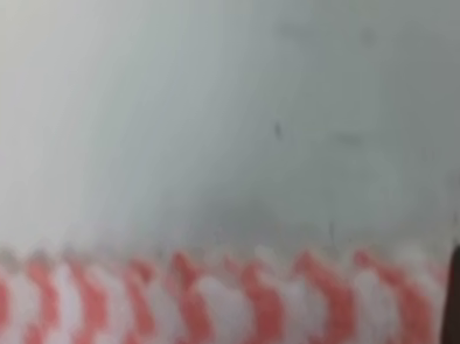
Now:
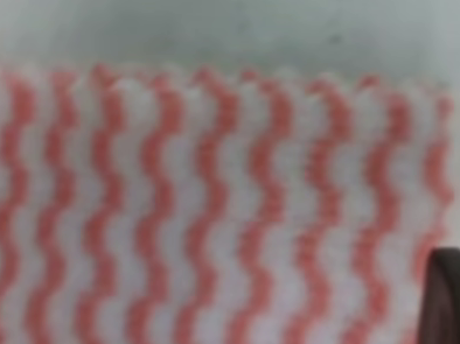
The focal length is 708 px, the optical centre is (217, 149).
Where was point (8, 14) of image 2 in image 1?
[83, 212]
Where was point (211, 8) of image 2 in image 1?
[301, 204]
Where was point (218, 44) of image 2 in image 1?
[312, 248]
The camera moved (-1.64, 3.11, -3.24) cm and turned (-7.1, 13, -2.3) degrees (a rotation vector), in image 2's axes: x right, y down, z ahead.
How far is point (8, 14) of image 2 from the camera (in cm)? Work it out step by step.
In image 1: (83, 212)
Lens distortion: small
Corrected for the turn = (83, 212) rotated by (7.1, -13, 2.3) degrees = (-94, 116)
Parallax in x = -94 - 8 = -102 px
Pixels from centre = -94 - 217 = -311 px
Depth = (focal length * move right - pixels from centre * move ahead) / parallax = (708 * (-1.64) - (-311) * (-3.24)) / (-102) = (-1161.12 - 1007.64) / (-102) = -2168.76 / (-102) = 21.3 cm
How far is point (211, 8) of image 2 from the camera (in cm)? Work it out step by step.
In image 1: (301, 204)
Lens distortion: small
Corrected for the turn = (301, 204) rotated by (7.1, -13, 2.3) degrees = (139, 116)
Parallax in y = 116 - 8 = 108 px
Pixels from centre = 116 - 149 = -33 px
Depth = (focal length * move down - pixels from centre * move ahead) / parallax = (708 * 3.11 - (-33) * (-3.24)) / 108 = (2201.88 - 106.92) / 108 = 2094.96 / 108 = 19.4 cm
